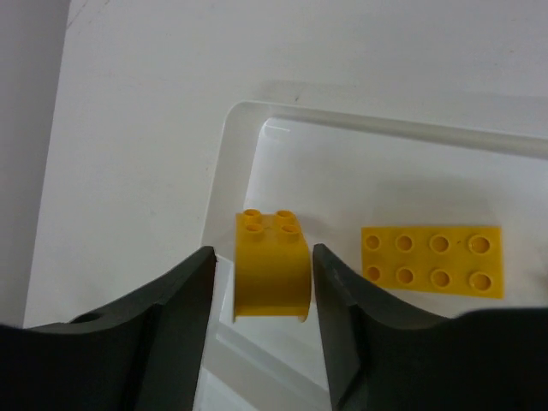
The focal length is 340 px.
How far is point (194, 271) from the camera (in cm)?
11.0
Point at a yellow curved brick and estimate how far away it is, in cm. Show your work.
Position in the image: (272, 268)
Opposite edges: (234, 263), (310, 266)
Size in the image = sqrt((310 - 234)^2 + (266 - 263)^2) = 76 px
Actual size ≈ 3.1 cm
Distance = focal length * actual size / size in the image = 340 * 3.1 / 76 = 13.9 cm
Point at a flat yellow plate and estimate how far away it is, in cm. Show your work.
Position in the image: (432, 259)
Opposite edges: (432, 226), (432, 292)
Size in the image = 292 - 226 = 66 px
Actual size ≈ 3.1 cm
Distance = focal length * actual size / size in the image = 340 * 3.1 / 66 = 16.0 cm
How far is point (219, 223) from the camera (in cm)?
23.7
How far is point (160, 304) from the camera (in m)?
0.083
